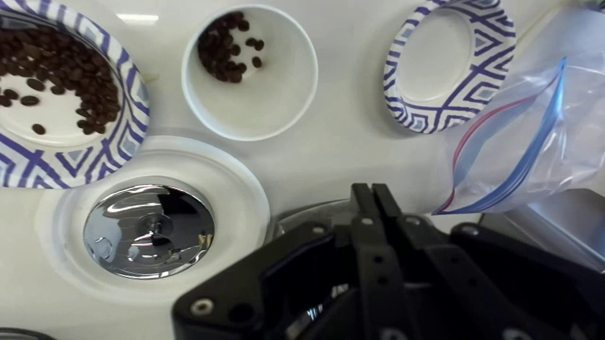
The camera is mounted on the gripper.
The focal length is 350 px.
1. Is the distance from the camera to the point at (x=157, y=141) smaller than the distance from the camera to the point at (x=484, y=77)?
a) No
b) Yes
b
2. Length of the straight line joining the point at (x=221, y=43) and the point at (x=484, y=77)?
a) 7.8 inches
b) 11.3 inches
b
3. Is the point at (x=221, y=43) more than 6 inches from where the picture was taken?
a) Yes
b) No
a
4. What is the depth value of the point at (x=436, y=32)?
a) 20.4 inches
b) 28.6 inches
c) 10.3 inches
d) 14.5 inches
d
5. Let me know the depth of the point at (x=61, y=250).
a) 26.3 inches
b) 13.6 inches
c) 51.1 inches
b
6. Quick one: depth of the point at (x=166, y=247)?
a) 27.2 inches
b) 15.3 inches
b
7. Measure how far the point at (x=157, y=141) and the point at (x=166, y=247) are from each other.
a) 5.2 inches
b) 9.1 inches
a
